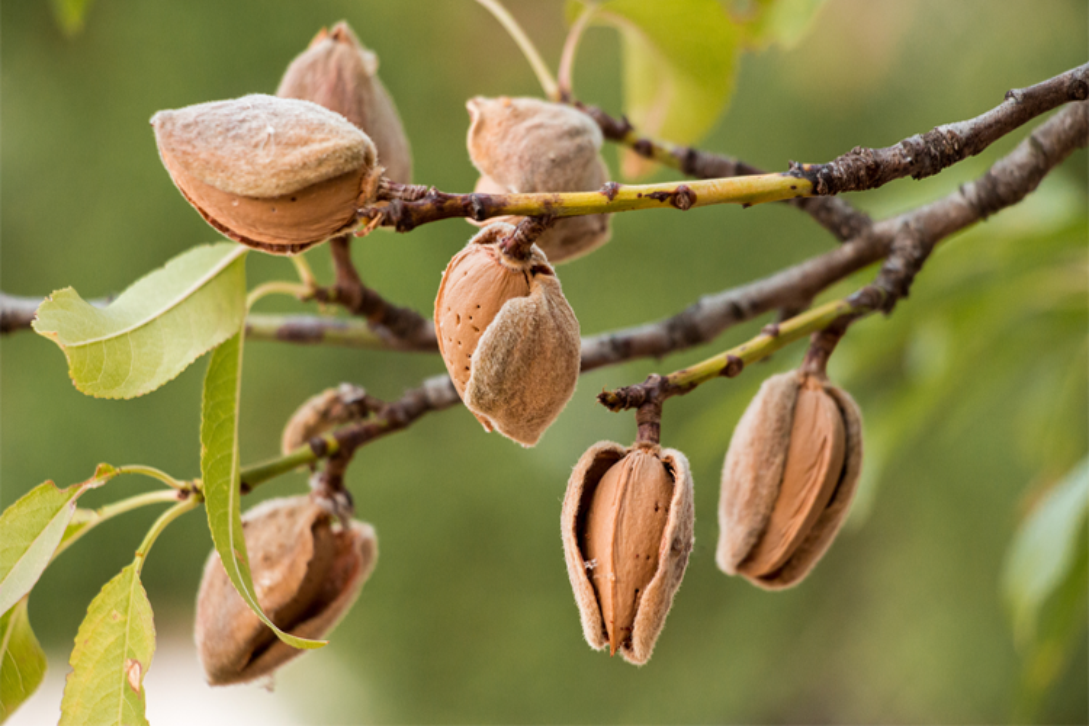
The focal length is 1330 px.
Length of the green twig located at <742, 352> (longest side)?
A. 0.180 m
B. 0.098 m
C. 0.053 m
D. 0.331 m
C
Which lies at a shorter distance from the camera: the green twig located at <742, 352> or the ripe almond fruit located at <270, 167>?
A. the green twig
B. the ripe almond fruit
B
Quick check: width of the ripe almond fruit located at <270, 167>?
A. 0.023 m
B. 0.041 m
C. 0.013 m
A
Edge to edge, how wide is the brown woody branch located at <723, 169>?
0.005 m.
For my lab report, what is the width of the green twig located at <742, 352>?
0.004 m.
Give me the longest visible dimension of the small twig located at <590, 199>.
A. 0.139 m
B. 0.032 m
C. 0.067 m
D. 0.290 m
C
